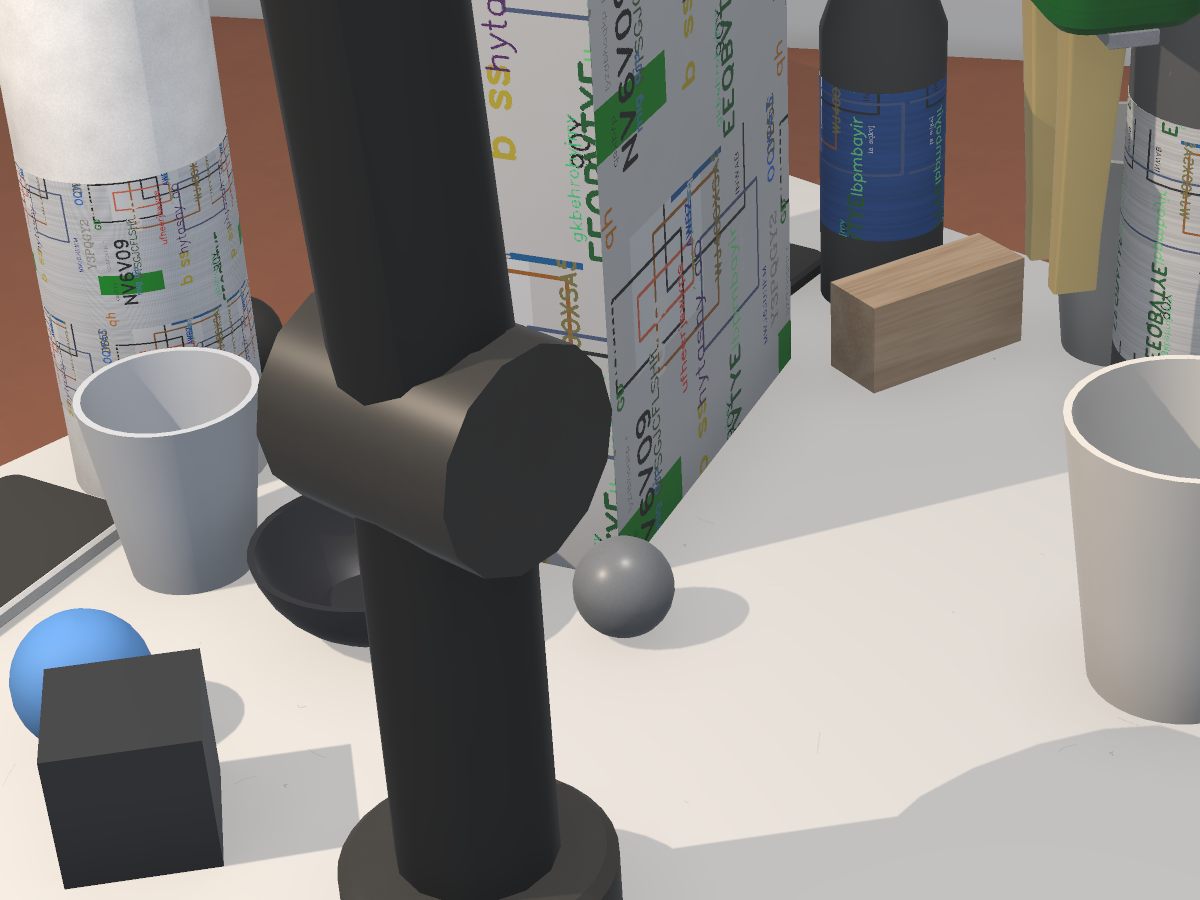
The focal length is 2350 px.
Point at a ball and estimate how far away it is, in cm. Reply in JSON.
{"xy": [623, 586], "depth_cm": 89.7}
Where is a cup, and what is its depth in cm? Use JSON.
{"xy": [178, 475], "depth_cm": 92.6}
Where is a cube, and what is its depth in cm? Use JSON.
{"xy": [130, 768], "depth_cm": 78.9}
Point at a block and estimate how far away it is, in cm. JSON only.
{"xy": [926, 312], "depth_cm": 107.4}
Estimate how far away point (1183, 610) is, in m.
0.823
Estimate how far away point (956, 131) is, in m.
3.121
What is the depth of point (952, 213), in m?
2.903
